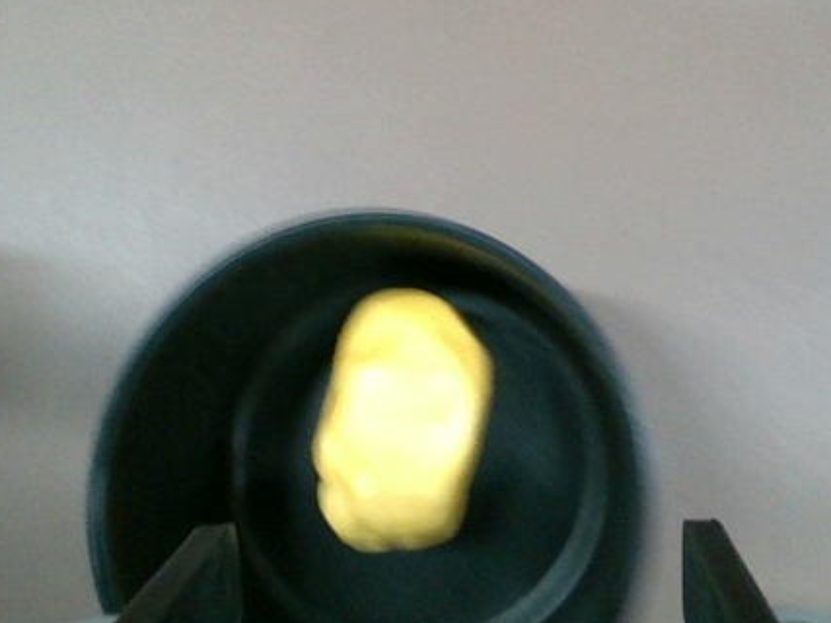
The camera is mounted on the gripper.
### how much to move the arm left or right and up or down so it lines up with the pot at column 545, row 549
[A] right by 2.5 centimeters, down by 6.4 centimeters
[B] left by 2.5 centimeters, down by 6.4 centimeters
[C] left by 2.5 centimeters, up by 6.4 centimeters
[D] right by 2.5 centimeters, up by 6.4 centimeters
[A]

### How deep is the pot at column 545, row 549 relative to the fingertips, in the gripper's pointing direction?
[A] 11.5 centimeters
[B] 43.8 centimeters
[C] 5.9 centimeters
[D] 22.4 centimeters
[A]

